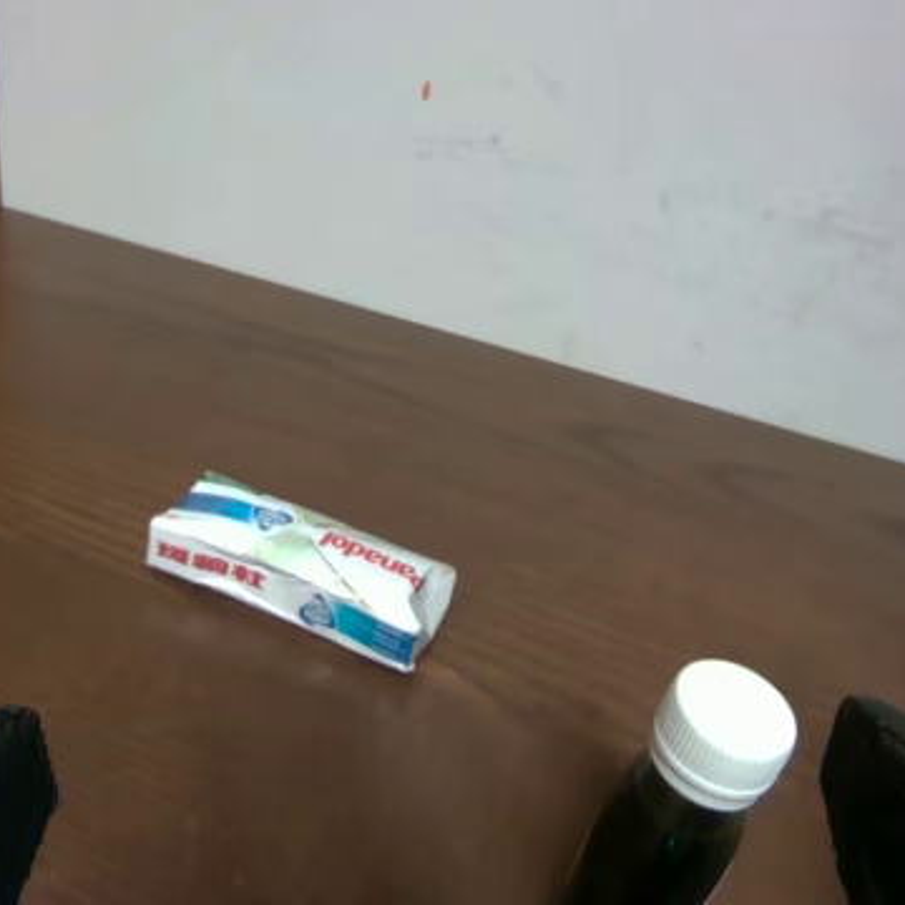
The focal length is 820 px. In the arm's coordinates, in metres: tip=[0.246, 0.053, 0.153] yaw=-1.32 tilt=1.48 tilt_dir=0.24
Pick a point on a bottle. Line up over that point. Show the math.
Bottle: pixel (667, 830)
Where the gripper would land: below the picture
Offset right in the picture: about 0.077 m
Offset up in the picture: about 0.054 m
Picture right, in the arm's axes = (cos(yaw), sin(yaw)) = (cos(-1.32), sin(-1.32)) = (0.248, -0.969)
Picture up, in the arm's axes = (-sin(yaw), cos(yaw)) = (0.969, 0.248)
Move = offset right * picture right + offset up * picture up = 0.077 * (0.248, -0.969) + 0.054 * (0.969, 0.248) = (0.071, -0.061) m
Goal = tip + move = (0.246, 0.053) + (0.071, -0.061) = (0.317, -0.008) m
Length of the move = sqrt(0.071^2 + (-0.061)^2) = 0.094 m
Lined up already (within 0.02 m)? 0.094 >= 0.02, so no
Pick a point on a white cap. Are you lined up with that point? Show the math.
White cap: pixel (722, 727)
Where the gripper would land: below the picture
Offset right in the picture: about 0.081 m
Offset up in the picture: about 0.061 m
Picture right, in the arm's axes = (cos(yaw), sin(yaw)) = (cos(-1.32), sin(-1.32)) = (0.248, -0.969)
Picture up, in the arm's axes = (-sin(yaw), cos(yaw)) = (0.969, 0.248)
Move = offset right * picture right + offset up * picture up = 0.081 * (0.248, -0.969) + 0.061 * (0.969, 0.248) = (0.079, -0.063) m
Goal = tip + move = (0.246, 0.053) + (0.079, -0.063) = (0.325, -0.010) m
Length of the move = sqrt(0.079^2 + (-0.063)^2) = 0.101 m
Lined up (within 0.02 m)? 0.101 >= 0.02, so no
